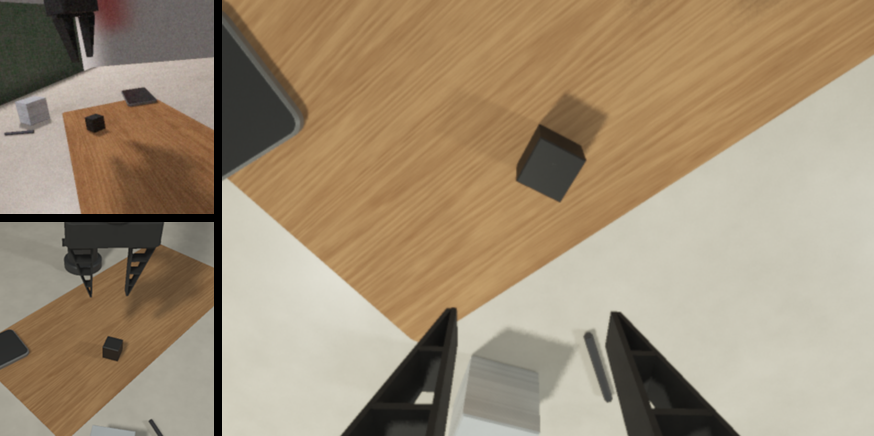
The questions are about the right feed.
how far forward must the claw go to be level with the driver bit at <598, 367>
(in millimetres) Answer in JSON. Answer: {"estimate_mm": 136}
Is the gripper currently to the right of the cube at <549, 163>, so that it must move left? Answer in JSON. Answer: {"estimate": false}
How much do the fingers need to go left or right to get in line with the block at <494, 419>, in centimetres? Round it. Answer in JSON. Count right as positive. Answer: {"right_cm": -2}
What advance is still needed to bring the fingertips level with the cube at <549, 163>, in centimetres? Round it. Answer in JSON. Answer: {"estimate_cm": 11}
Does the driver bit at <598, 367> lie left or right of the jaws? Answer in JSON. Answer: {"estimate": "right"}
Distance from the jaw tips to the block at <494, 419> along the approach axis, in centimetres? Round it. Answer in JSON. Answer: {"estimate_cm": 9}
